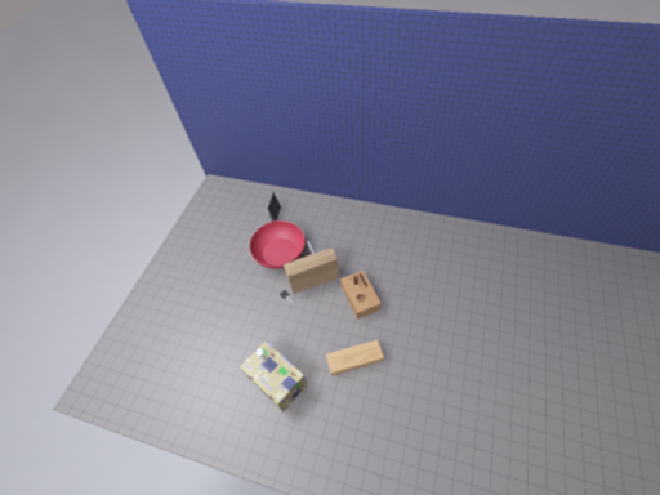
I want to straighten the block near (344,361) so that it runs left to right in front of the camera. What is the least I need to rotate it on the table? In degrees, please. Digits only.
15

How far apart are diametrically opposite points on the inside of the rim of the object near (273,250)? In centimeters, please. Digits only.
14.4

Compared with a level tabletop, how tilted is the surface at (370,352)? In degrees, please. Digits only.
1

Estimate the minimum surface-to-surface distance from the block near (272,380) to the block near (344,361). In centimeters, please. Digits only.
5.5

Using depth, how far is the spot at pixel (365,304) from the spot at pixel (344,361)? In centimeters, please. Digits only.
14.0

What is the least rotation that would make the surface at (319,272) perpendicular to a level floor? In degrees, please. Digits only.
1

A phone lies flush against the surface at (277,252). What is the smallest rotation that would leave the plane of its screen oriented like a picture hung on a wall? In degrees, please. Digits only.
90

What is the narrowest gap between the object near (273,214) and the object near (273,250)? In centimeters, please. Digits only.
3.6

